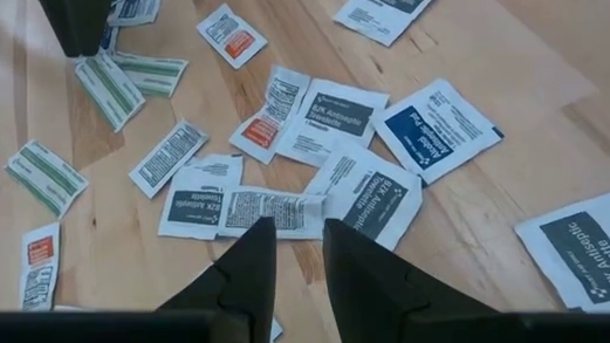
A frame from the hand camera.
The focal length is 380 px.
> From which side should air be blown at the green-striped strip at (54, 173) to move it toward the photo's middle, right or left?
left
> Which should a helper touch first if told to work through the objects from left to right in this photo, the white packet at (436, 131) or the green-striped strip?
the green-striped strip
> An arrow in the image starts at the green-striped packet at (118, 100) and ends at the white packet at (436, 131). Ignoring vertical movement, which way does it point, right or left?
right
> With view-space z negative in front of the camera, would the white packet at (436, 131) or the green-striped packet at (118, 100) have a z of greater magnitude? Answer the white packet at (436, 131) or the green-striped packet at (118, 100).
the green-striped packet
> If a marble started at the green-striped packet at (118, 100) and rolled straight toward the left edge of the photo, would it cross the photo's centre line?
no
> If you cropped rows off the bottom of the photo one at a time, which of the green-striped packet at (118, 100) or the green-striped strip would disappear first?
the green-striped strip
